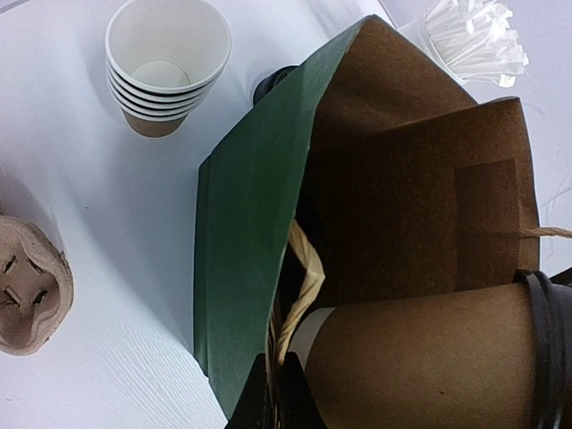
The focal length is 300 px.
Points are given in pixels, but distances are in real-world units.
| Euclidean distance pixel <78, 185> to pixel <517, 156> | 35.5 centimetres |
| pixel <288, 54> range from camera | 37.5 centimetres |
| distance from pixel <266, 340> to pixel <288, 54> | 38.3 centimetres |
